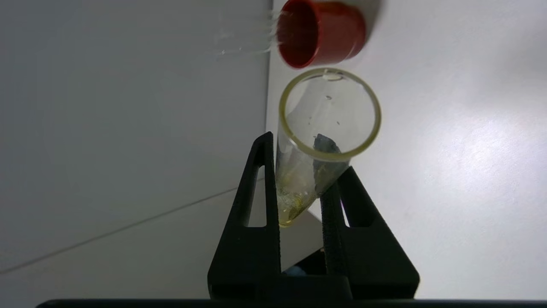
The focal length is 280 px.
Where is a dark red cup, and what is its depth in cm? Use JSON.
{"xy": [322, 33], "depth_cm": 30.1}
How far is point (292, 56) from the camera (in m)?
0.360
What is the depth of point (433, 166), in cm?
32.8
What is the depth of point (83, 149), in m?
0.409
